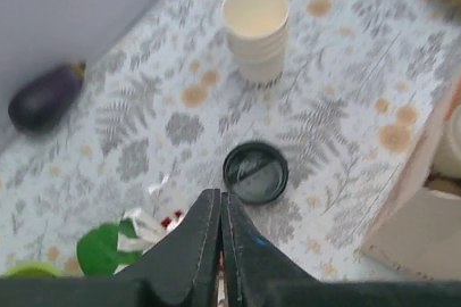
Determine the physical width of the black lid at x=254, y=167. I'd say 9.1 centimetres.
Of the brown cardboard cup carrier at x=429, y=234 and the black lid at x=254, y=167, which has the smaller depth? It looks like the brown cardboard cup carrier is nearer.
